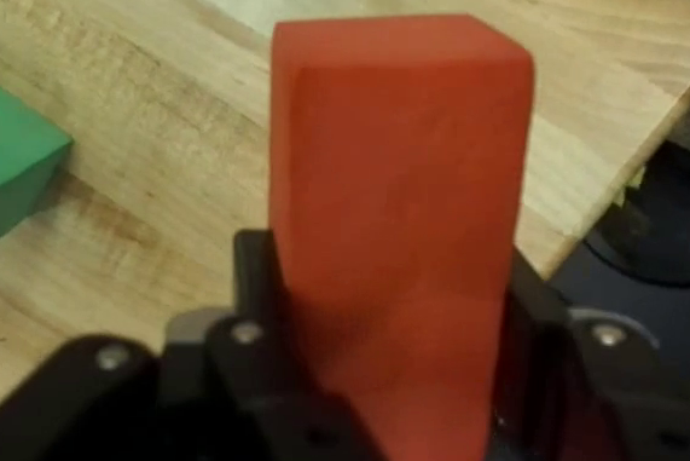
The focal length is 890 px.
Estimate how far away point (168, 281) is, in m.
0.330
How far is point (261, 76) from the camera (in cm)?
30.3
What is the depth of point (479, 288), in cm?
14.4
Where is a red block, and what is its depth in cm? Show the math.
Position in the image: (400, 119)
Endpoints: (278, 249), (511, 254)
Span in the image = sqrt((511 - 278)^2 + (254 - 249)^2) = 233 px
Actual span: about 3.7 cm
Distance from the camera = focal length * actual span / span in the image = 890 * 3.7 / 233 = 14.1 cm
